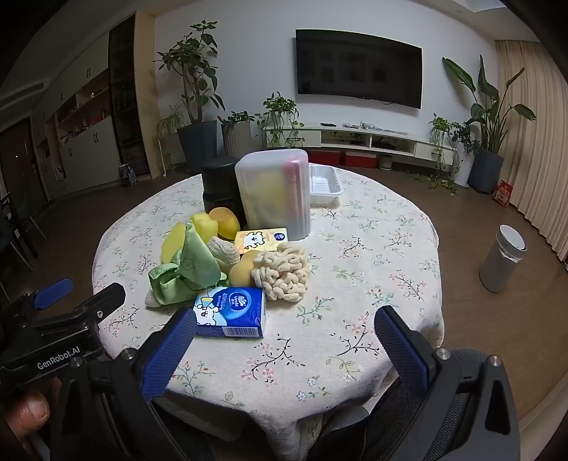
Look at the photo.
- Identify whichever of pixel (293, 106) and pixel (172, 206) lies farther from the camera. Reply in plain English.
- Pixel (293, 106) sits farther back.
- Could you work out the distance between pixel (267, 411) and pixel (393, 173)? Reply in plain English.
- About 7.5 ft apart.
- Looking at this photo, would you say pixel (159, 81) is nearer to the camera than pixel (233, 387)?
- No.
- Quick check: how far is pixel (172, 206) from pixel (280, 119)? Reply in plain English.
- Just about 5.5 ft.
- Which is at a greater distance from the camera, pixel (267, 411) or pixel (393, 173)? Reply in plain English.
- Pixel (393, 173) is further away.
